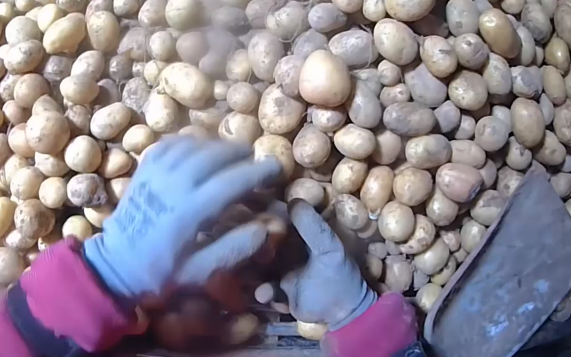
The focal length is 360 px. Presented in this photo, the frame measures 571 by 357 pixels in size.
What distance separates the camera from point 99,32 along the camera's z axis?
1.134 feet

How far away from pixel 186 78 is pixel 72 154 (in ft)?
0.48

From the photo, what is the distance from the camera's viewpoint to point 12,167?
1.050ft

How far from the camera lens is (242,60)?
14.74 inches

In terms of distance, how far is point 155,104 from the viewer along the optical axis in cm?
36.8

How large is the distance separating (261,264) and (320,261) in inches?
2.35

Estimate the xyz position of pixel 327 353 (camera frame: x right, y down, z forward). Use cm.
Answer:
(5.1, 17.9, 33.7)

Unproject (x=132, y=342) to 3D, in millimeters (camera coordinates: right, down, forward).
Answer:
(-178, 198, 364)

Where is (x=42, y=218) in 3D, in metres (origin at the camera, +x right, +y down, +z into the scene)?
(-0.258, 0.040, 0.314)

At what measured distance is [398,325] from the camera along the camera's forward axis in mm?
314

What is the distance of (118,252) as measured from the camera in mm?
234

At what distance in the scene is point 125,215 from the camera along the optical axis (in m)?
0.24

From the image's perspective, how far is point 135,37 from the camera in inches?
14.65

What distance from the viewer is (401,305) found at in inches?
12.70
